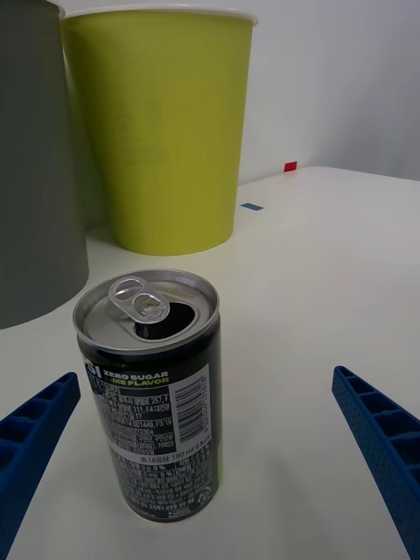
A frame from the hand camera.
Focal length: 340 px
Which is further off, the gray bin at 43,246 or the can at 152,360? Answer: The gray bin is the farther one.
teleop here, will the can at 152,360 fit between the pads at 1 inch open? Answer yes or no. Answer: no
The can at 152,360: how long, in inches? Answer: Somewhere around 4.4 inches.
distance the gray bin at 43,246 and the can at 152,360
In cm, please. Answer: Around 22.5 centimetres.
